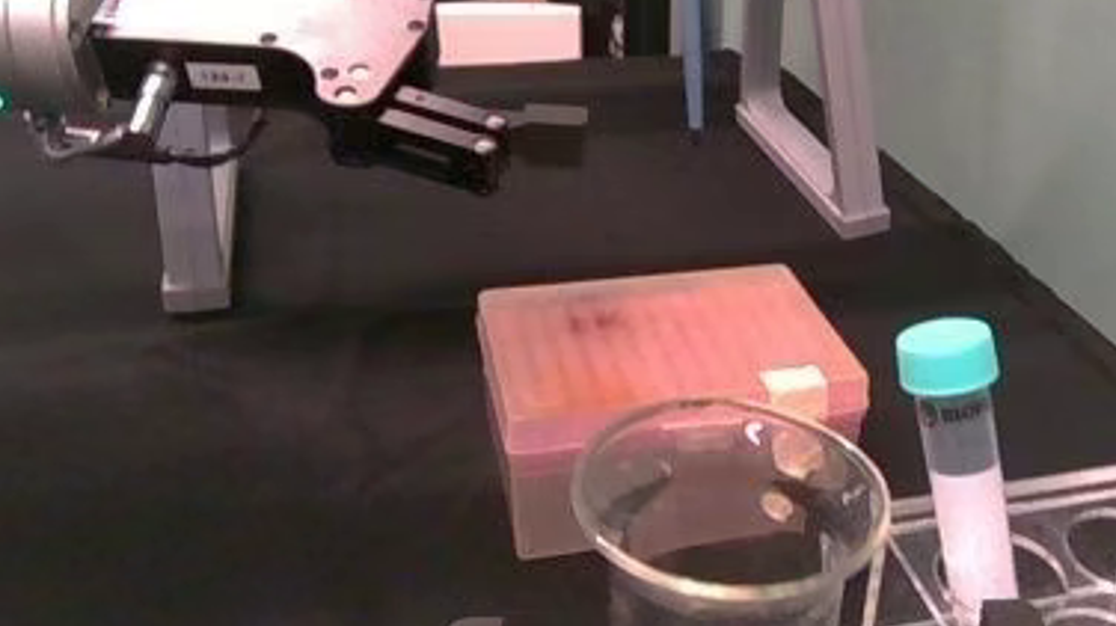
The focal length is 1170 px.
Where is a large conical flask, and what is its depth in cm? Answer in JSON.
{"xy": [731, 514], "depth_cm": 17.9}
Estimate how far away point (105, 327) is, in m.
0.480
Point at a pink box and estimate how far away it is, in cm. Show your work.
Pixel: (577, 357)
Edge pixels: (497, 427), (860, 366)
Apparent span = √((860 - 497)² + (427 - 366)²) = 368 px
Actual span ≈ 11.8 cm
Distance = focal length × actual span / apparent span = 1170 × 11.8 / 368 = 37.5 cm
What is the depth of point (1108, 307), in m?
0.916
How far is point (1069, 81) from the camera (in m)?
0.929
